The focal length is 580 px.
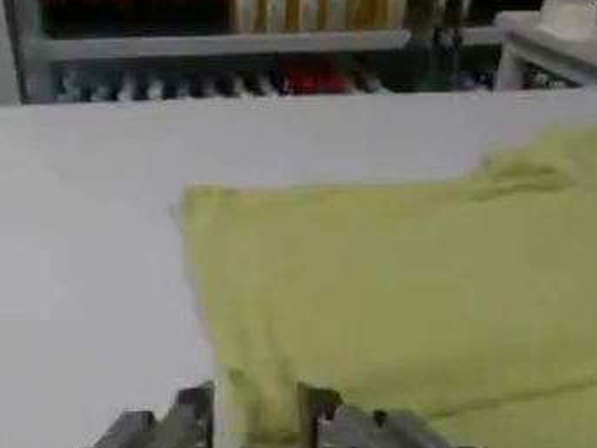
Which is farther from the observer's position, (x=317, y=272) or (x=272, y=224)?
(x=272, y=224)

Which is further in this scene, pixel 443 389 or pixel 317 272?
pixel 317 272

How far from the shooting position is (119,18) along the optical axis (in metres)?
1.33

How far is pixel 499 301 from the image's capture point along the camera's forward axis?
363 millimetres

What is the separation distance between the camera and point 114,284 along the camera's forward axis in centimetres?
36.6

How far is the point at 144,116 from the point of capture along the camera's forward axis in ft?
2.16

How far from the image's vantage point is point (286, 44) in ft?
4.61

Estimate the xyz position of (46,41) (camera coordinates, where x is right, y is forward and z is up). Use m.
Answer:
(-0.579, 1.285, 0.421)

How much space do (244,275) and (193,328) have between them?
5.7 centimetres

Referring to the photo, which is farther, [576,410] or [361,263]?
[361,263]

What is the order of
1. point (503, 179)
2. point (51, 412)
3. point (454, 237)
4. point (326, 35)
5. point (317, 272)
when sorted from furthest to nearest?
point (326, 35) > point (503, 179) > point (454, 237) > point (317, 272) > point (51, 412)

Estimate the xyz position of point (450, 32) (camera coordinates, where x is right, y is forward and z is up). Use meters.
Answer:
(0.344, 1.413, 0.440)

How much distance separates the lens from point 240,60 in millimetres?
1614

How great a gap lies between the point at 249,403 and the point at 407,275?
0.15 m

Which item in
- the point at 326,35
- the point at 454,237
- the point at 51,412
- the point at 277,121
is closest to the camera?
the point at 51,412

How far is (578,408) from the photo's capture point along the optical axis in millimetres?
293

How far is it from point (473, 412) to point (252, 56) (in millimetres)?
1453

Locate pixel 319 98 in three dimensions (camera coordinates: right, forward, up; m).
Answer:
(0.023, 0.730, 0.153)

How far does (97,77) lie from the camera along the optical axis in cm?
155.3

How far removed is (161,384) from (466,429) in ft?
0.49

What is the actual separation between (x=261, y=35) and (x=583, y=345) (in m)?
1.20

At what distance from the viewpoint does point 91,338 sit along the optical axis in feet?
1.04

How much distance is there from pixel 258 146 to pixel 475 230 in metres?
0.24
